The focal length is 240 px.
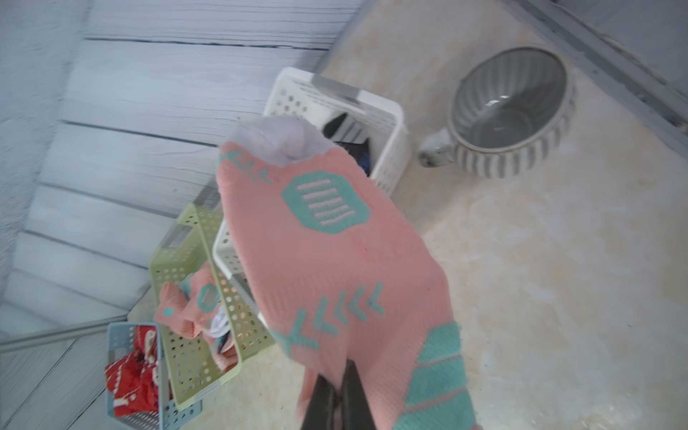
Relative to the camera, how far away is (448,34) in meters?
0.294

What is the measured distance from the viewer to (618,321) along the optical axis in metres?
0.211

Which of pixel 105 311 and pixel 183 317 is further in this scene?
pixel 105 311

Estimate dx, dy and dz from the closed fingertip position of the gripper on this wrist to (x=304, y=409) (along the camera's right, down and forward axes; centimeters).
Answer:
(-1.7, 3.0, 1.9)

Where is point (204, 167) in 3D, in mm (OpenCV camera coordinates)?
(-279, -117, 498)

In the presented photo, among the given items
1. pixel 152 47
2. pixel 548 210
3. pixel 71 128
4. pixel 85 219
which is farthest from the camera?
pixel 85 219

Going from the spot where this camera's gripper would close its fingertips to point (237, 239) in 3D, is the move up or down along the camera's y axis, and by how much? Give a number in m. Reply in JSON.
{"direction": "up", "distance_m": 0.047}

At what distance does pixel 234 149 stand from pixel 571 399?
34.0 centimetres

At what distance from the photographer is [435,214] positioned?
29.3cm

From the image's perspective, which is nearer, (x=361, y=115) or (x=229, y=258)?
(x=361, y=115)

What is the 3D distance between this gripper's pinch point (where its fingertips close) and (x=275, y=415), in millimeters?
422

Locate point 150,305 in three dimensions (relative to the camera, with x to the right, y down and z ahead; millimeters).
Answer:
(-531, 199, 676)

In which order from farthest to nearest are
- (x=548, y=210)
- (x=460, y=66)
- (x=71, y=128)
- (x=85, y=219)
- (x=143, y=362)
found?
(x=143, y=362)
(x=85, y=219)
(x=71, y=128)
(x=460, y=66)
(x=548, y=210)

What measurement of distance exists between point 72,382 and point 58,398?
0.036 meters

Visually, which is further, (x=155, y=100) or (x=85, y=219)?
(x=85, y=219)

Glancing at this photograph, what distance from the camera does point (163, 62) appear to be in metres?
0.328

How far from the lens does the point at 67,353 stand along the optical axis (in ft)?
2.172

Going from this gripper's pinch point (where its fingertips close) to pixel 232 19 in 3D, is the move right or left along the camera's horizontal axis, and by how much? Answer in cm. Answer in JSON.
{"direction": "left", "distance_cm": 14.2}

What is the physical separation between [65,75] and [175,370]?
0.452 metres

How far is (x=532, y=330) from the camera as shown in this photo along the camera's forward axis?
0.790 ft

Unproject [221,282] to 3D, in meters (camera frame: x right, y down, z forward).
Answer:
(-0.192, 0.082, 0.392)

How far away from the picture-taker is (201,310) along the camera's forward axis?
0.409 m

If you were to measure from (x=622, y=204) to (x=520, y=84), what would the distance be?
13.3 cm

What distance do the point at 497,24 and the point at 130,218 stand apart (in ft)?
2.293

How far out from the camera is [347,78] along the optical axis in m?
0.371

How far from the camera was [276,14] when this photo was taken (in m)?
0.333

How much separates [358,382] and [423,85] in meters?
0.329
